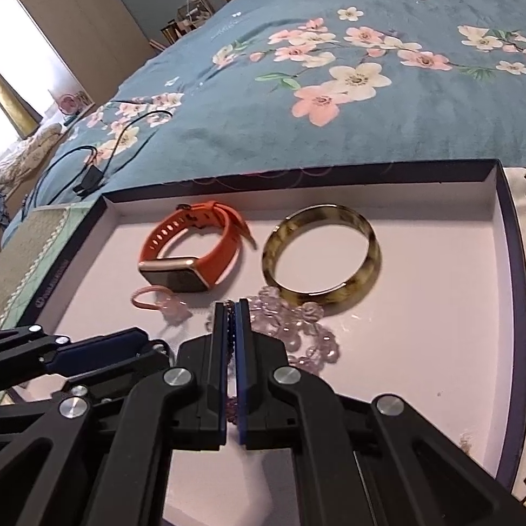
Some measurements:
**Question:** Which way should the tray located at (440, 333) be pushed to move it toward the middle of the photo, left or right?
**Answer:** left

**Question:** If someone accidentally deleted half the image and the part of the tray located at (440, 333) survived, which half went, right or left?
**Answer:** left

